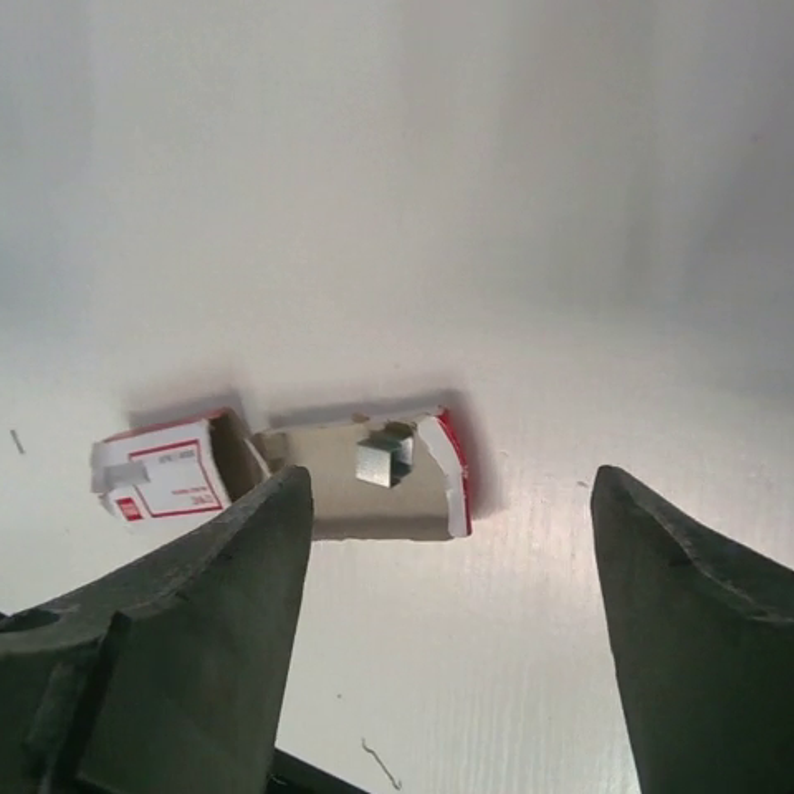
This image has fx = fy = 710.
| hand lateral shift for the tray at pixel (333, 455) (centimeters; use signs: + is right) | -3.9 |
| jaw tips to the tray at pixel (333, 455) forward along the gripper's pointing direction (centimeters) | 5.2 |
